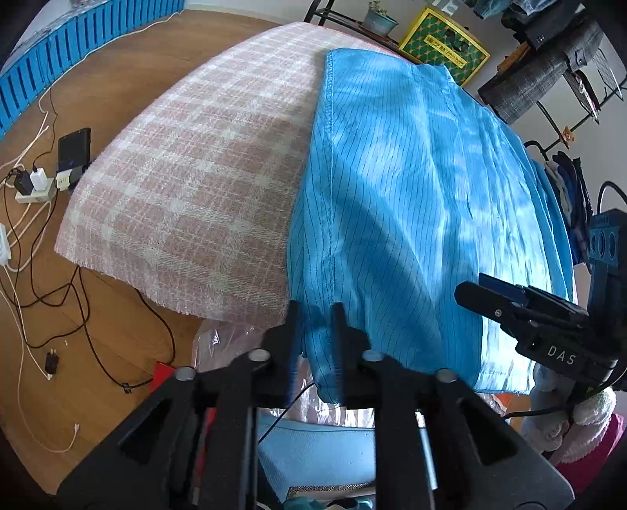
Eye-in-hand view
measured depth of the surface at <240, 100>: 8 in
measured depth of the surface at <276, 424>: 13 in
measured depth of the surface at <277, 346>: 3 in
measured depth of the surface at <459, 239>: 8 in
